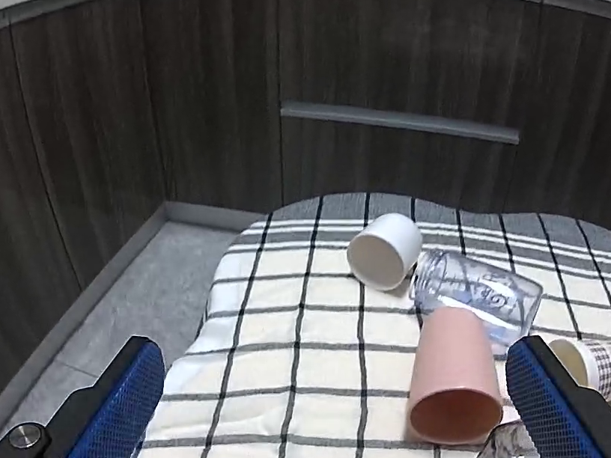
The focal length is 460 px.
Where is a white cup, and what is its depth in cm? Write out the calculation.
Pixel: (385, 251)
Edge pixels: (367, 285), (402, 214)
Size in the image = √((402 - 367)² + (285 - 214)²) = 79 px
Actual size ≈ 8.5 cm
Distance from the camera = focal length · actual size / size in the image = 460 · 8.5 / 79 = 49.5 cm
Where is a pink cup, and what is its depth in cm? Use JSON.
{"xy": [453, 382], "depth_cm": 30.7}
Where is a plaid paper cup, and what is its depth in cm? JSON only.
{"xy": [603, 367], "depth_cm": 31.9}
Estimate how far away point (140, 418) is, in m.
0.091
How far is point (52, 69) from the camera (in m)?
0.794
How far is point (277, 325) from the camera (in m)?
0.443
